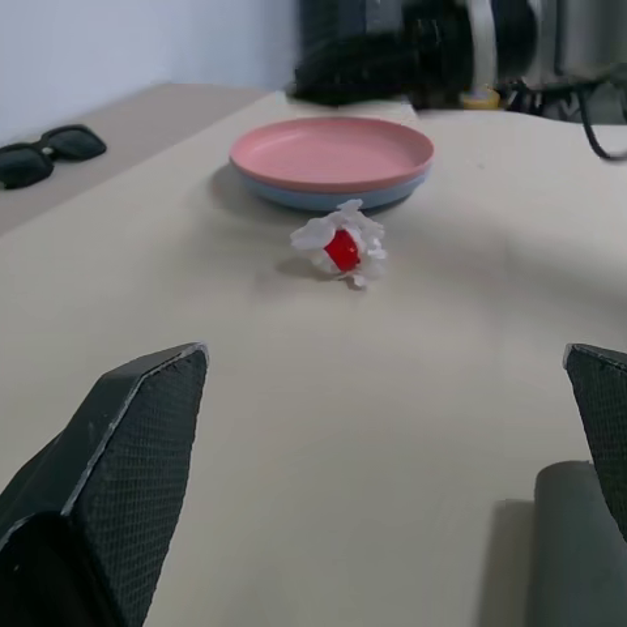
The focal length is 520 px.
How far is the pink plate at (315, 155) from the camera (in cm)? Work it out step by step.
Physical size ≈ 18.7 cm
Opposite edges: (230, 155), (433, 155)
Size in pixels = 433 − 230 = 203 px
Distance from the camera = focal length × physical size ÷ size in pixels = 520 × 18.7 ÷ 203 = 47.9 cm
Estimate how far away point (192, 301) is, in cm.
33.8
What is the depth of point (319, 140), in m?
0.55
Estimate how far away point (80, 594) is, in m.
0.06
